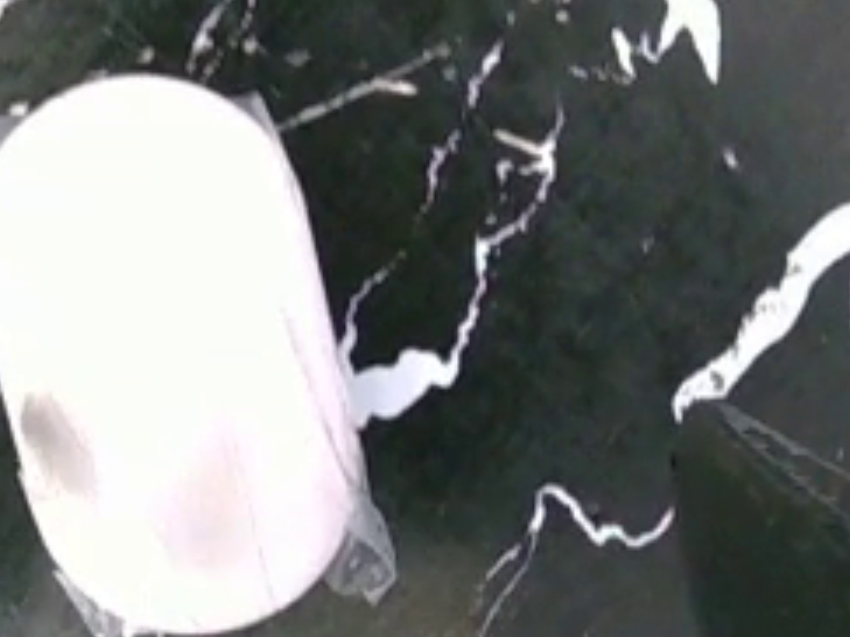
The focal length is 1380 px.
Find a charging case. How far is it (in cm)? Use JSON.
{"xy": [162, 355], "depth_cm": 15.6}
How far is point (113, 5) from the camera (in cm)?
17.4
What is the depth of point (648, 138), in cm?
18.4
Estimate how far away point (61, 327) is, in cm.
15.6
